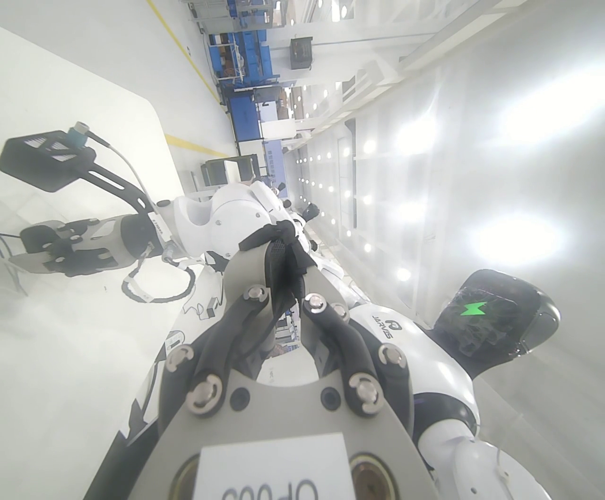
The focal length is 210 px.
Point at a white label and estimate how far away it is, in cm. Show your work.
Position in the image: (273, 466)
Endpoints: (197, 466), (349, 466)
Size in pixels = 349 - 197 = 152 px
Real size ≈ 3.5 cm
Depth = focal length × real size / size in pixels = 210 × 3.5 / 152 = 4.8 cm
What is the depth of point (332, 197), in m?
7.250
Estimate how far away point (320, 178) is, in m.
7.126
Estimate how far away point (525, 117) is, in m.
3.114
